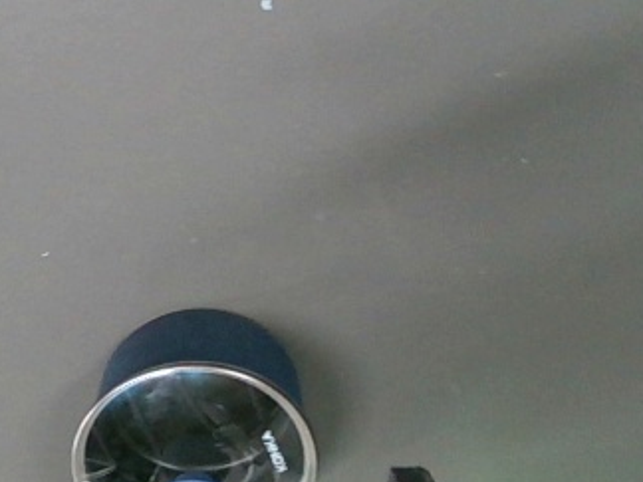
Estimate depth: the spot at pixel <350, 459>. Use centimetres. Approximately 64.9 centimetres
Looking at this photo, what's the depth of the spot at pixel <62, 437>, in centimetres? Approximately 61.2 centimetres
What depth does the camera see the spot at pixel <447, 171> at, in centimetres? Approximately 55.6 centimetres
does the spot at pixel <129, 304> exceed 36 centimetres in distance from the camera Yes
